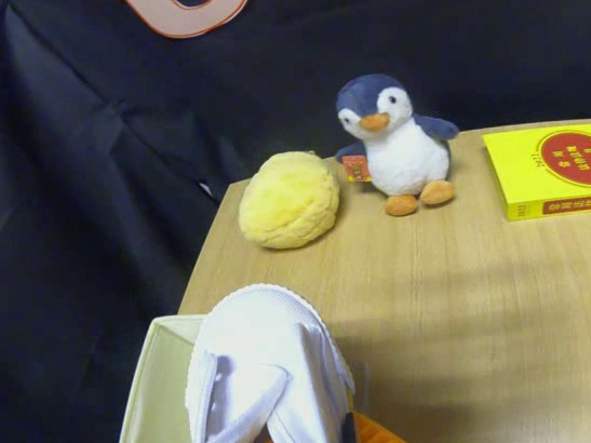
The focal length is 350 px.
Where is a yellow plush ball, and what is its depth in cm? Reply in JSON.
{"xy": [290, 199], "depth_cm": 48.6}
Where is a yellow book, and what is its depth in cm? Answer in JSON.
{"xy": [574, 171], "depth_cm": 39.5}
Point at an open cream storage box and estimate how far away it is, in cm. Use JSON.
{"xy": [159, 408], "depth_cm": 33.2}
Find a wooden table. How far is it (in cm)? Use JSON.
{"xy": [515, 312], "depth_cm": 36.9}
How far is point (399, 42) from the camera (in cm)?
51.0
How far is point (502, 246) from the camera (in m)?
0.42
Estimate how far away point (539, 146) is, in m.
0.44
